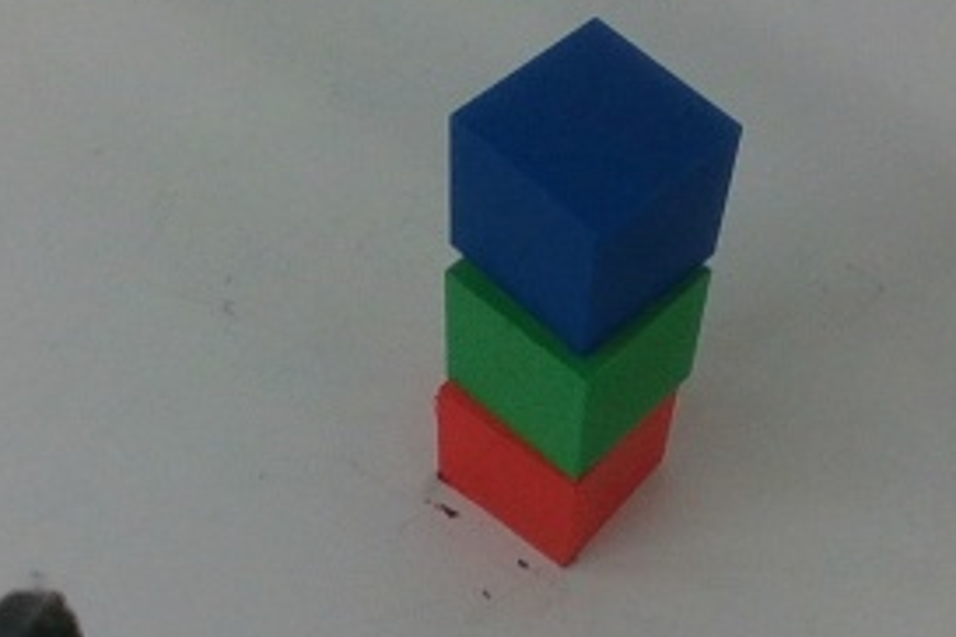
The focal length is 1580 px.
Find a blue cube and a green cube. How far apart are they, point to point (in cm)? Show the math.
Blue cube: pixel (593, 145), depth ≈ 36.4 cm
Green cube: pixel (569, 397), depth ≈ 39.5 cm
Offset in the image plane ≈ 6.0 cm
Depth offset = 39.5 - 36.4 = 3.1 cm
Distance = sqrt(offset in the image plane^2 + depth offset^2) = sqrt(6.0^2 + 3.1^2) = 6.8 cm
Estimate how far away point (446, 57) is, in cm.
59.4
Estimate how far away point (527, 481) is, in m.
0.445
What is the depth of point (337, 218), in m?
0.544
